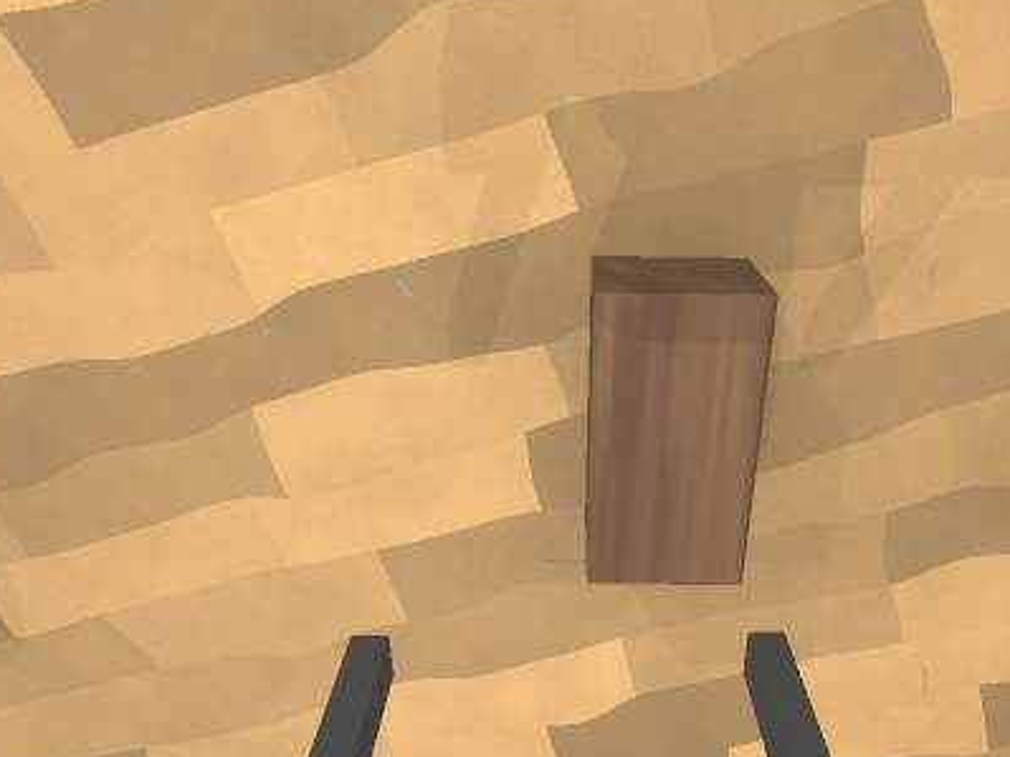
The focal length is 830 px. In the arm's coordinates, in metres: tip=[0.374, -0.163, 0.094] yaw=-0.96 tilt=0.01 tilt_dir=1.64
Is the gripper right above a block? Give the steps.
Block: pixel (674, 416)
Where the gripper would land: (569, 499)
Error right in the image ≈ 0.021 m
Error up in the image ≈ 0.037 m
Image right, in the arm's axes = (cos(yaw), sin(yaw)) = (cos(-0.96), sin(-0.96)) = (0.574, -0.819)
Image up, in the arm's axes = (-sin(yaw), cos(yaw)) = (0.819, 0.574)
Move = error right × image right + error up × image up = 0.021 × (0.574, -0.819) + 0.037 × (0.819, 0.574) = (0.042, 0.004) m
New position = tip + move = (0.374, -0.163) + (0.042, 0.004) = (0.416, -0.159) m
Length of the move = √(0.042² + 0.004²) = 0.042 m
Lined up (within 0.02 m)? 0.042 ≥ 0.02, so no
